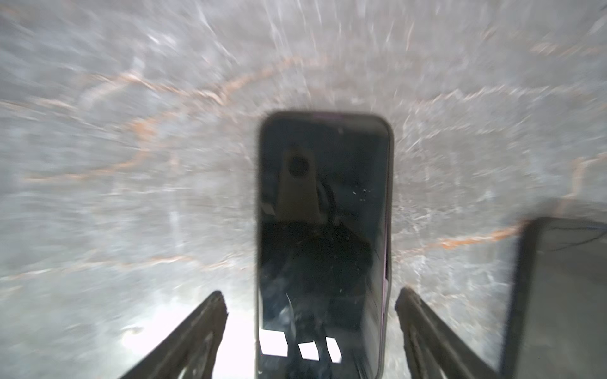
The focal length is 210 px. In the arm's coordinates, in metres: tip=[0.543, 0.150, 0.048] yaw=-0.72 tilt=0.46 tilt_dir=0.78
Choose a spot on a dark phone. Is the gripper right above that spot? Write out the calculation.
Dark phone: at (323, 230)
Spot straight below the gripper: (307, 275)
Error right in the picture: about 0.010 m
Error up in the picture: about 0.025 m
Picture right, in the arm's axes = (cos(yaw), sin(yaw)) = (cos(-0.72), sin(-0.72)) = (0.752, -0.659)
Picture up, in the arm's axes = (-sin(yaw), cos(yaw)) = (0.659, 0.752)
Move = error right * picture right + error up * picture up = 0.010 * (0.752, -0.659) + 0.025 * (0.659, 0.752) = (0.024, 0.012) m
New position = tip + move = (0.543, 0.150) + (0.024, 0.012) = (0.567, 0.162) m
Distance to move = sqrt(0.024^2 + 0.012^2) = 0.027 m
Lined up (within 0.02 m)? 0.027 >= 0.02, so no
